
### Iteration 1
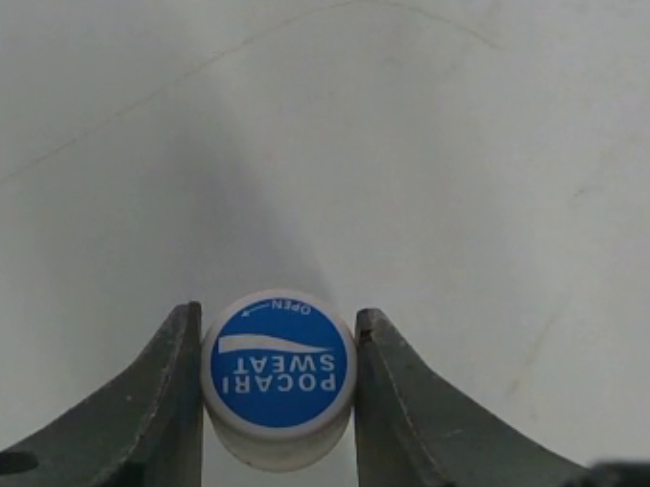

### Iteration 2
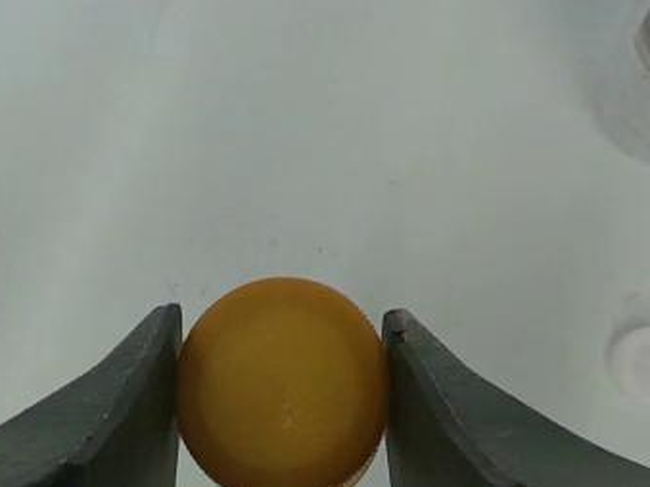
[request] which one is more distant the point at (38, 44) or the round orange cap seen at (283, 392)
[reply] The point at (38, 44) is the more distant one.
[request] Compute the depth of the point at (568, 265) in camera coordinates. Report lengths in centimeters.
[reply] 31.5cm, roughly.
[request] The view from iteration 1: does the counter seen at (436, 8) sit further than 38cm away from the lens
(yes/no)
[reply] no
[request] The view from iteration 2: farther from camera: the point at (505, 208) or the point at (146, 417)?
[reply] Probably the point at (505, 208).
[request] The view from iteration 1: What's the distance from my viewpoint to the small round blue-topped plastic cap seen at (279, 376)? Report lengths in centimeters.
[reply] Roughly 12.7cm from the viewpoint.
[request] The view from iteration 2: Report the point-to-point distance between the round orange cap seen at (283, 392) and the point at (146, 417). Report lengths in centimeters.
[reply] Roughly 2.8cm.
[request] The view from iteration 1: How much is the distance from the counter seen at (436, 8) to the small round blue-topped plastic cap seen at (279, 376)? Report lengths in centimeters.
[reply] Best guess: 10.6cm.
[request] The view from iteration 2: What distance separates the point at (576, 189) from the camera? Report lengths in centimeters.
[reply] Around 32.3cm.
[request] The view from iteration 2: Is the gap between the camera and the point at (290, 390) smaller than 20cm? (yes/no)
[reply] yes
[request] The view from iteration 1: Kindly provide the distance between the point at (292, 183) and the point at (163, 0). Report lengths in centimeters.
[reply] Straight line: 5.6cm.
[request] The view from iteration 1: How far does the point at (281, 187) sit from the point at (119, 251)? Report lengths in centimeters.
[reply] Straight line: 4.2cm.
